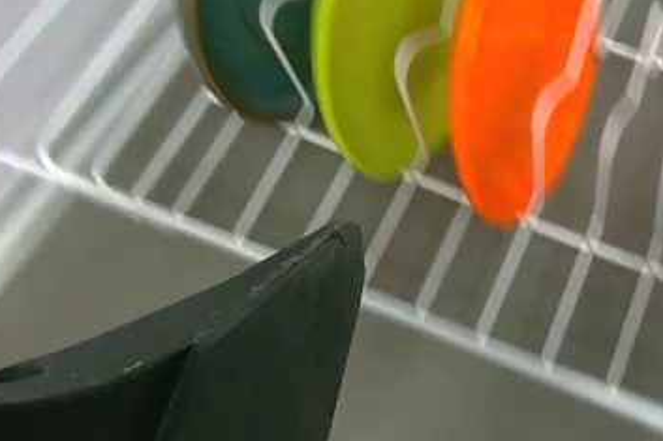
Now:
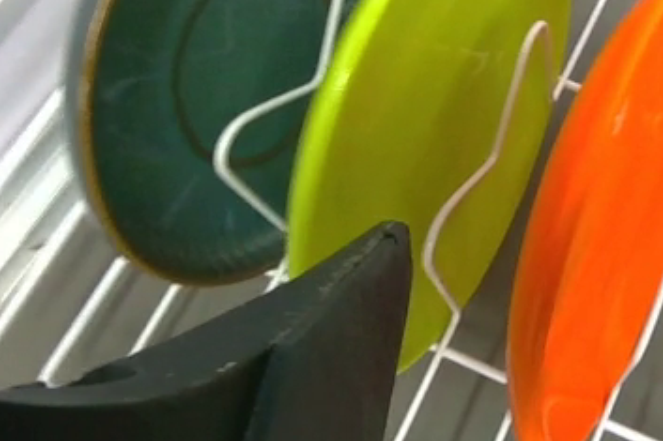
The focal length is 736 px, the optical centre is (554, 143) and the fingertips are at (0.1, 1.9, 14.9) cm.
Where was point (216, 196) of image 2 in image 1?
[266, 58]
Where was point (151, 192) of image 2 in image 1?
[228, 52]
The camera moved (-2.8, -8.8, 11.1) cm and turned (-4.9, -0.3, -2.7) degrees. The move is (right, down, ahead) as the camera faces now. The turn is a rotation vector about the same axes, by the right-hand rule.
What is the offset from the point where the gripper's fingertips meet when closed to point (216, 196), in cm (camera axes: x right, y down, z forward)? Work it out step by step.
In image 1: (266, 58)
Lens distortion: small
With the camera's turn undone = (266, 58) rotated by (4.9, 0.3, 2.7) degrees = (272, -20)
Parallax in y = -20 - 196 = -216 px
Pixels from centre = -20 - 143 = -163 px
Depth = (focal length × move down - pixels from centre × move ahead) / parallax = (736 × (-8.8) - (-163) × 11.1) / (-216) = (-6476.8 - (-1809.3)) / (-216) = -4667.5 / (-216) = 21.6 cm
Right of the camera = (x - centre x) × depth / focal length = (216 - 554) × 21.6 / 736 = -9.9 cm
Down from the camera = (y - centre y) × depth / focal length = (196 - 143) × 21.6 / 736 = 1.6 cm
Offset = (right, down, depth) - fingertips = (-9.9, 1.6, 21.6) - (0.1, 1.9, 14.9) = (-10.0, -0.3, 6.7) cm
Would the fingertips close on that exact spot? no
